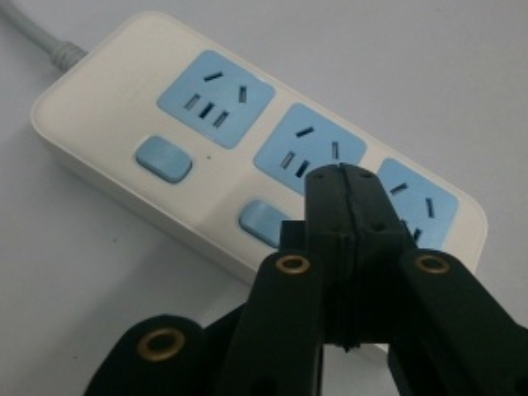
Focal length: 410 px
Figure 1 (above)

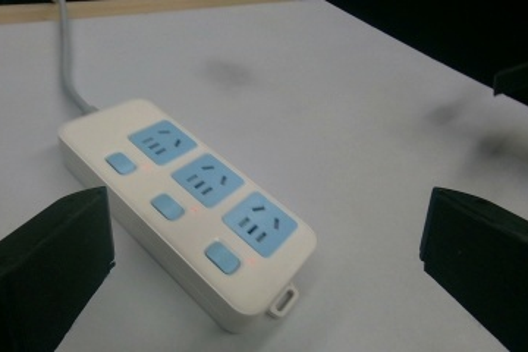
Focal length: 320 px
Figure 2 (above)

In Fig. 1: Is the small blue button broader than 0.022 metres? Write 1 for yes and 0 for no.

0

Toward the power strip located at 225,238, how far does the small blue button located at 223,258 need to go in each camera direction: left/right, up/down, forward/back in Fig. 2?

Right: 0.000 metres / up: 0.009 metres / forward: 0.009 metres.

